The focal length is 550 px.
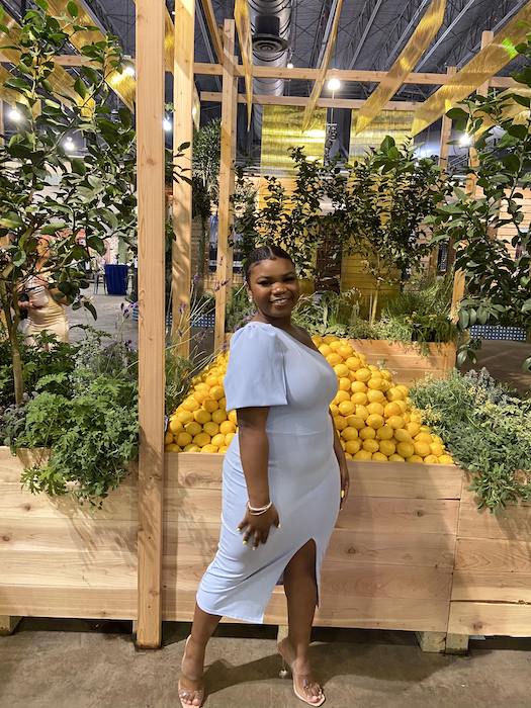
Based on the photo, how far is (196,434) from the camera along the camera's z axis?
2176 mm

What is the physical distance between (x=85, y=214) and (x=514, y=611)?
227 cm

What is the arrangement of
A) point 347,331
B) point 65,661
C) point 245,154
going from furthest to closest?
point 245,154 > point 347,331 > point 65,661

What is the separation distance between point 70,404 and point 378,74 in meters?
4.54

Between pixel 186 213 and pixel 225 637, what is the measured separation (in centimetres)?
206

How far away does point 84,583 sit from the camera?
2.12m

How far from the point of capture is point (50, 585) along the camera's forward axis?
6.94ft

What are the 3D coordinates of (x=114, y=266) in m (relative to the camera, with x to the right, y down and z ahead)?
(-3.77, -2.19, 13.66)

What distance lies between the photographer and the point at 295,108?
873 cm

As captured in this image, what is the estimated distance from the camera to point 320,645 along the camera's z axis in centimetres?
216

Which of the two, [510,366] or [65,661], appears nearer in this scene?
[65,661]

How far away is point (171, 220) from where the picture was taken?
3277 millimetres

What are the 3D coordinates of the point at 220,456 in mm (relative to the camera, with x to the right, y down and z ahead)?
(-166, 383, 2041)

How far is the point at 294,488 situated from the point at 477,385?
4.69ft

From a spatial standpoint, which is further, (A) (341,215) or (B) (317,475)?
(A) (341,215)

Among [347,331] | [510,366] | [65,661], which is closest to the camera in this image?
[65,661]

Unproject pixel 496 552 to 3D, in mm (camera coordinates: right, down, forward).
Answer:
(893, 769, 2115)

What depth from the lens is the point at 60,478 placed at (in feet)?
6.31

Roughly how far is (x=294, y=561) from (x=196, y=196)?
18.4 feet

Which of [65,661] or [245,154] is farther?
[245,154]

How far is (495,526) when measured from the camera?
2.10 metres

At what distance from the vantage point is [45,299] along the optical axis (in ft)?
13.4

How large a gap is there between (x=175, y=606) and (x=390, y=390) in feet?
4.11
